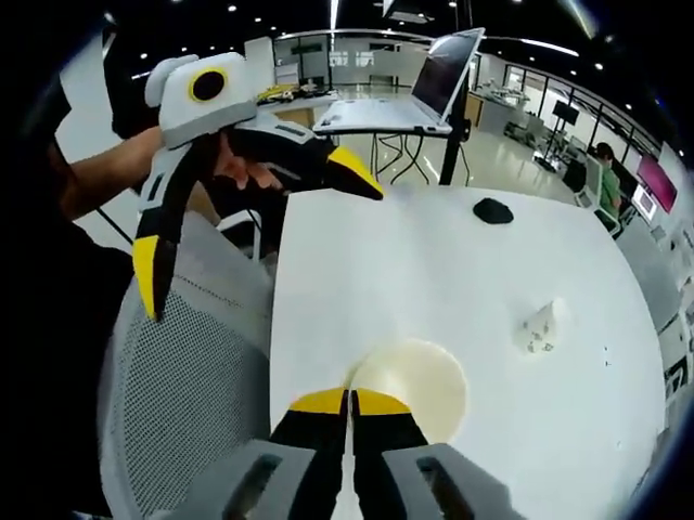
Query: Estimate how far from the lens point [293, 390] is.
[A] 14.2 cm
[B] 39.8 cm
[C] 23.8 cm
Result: [C] 23.8 cm
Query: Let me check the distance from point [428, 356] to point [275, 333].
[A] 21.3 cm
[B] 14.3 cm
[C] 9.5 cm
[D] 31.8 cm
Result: [A] 21.3 cm
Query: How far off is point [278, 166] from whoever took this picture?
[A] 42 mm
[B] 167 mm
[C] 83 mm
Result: [B] 167 mm
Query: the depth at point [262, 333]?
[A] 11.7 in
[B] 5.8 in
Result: [A] 11.7 in
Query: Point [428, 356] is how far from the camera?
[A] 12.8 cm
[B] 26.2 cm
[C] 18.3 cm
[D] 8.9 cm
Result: [A] 12.8 cm
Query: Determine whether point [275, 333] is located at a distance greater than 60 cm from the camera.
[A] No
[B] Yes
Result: [A] No
